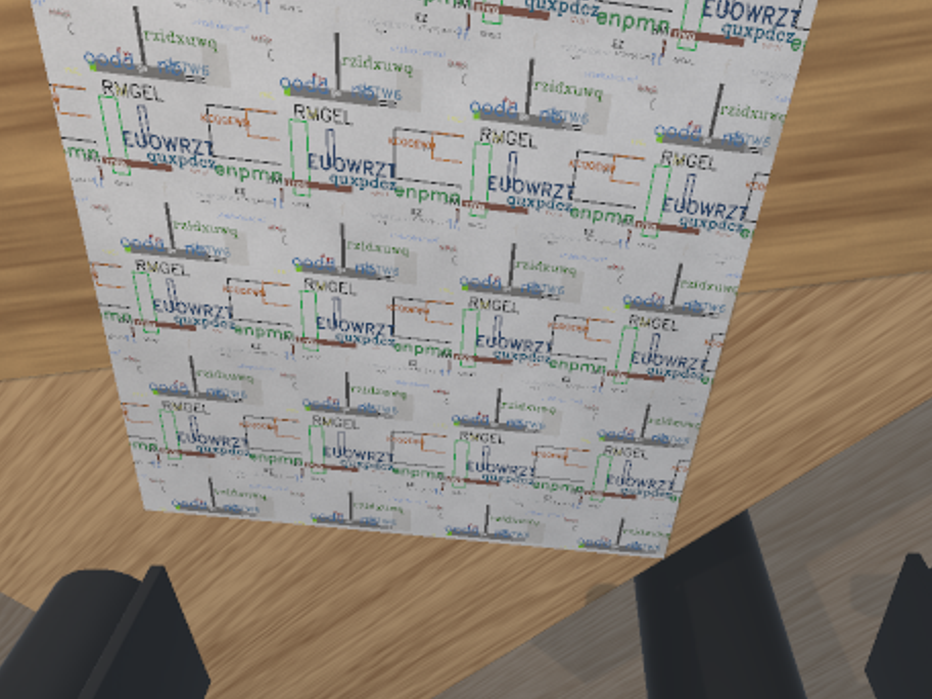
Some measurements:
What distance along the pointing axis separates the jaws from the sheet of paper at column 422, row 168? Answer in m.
0.169 m.

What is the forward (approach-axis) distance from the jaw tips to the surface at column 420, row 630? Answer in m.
0.168 m.

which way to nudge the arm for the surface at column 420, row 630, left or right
Left.

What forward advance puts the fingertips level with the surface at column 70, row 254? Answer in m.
0.172 m.

